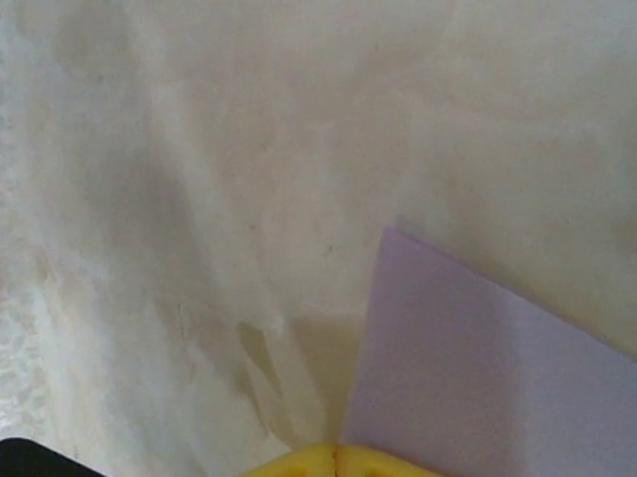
(1) I want to know how far the sheet at (585, 458) is from the camera. [inches] Number only.
Solution: 2.6
(2) I want to know how far point (405, 419) is from the camera. [inches] Number only.
Solution: 3.4
(3) I want to know how far point (550, 103) is from the camera. [inches] Number only.
Solution: 2.4
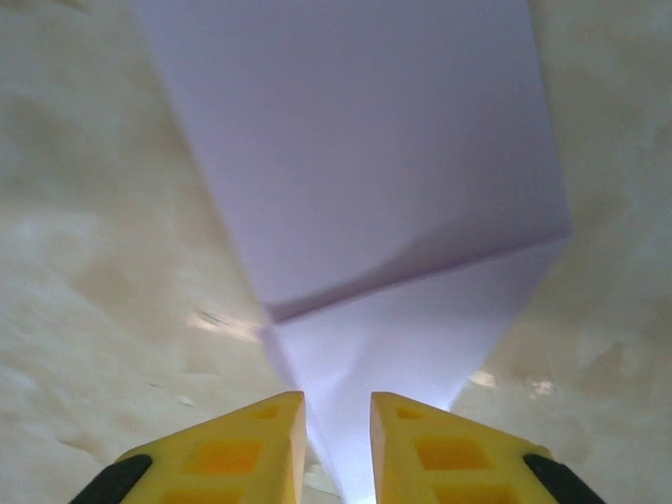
(4) I want to know how far point (183, 436) is from the camera. [inches] Number only.
Solution: 2.8
(5) I want to know how far point (27, 56) is from the camera. [inches] Number only.
Solution: 5.9
(6) I want to know how far the paper at (369, 179) is from the camera. [inches] Number only.
Solution: 5.2
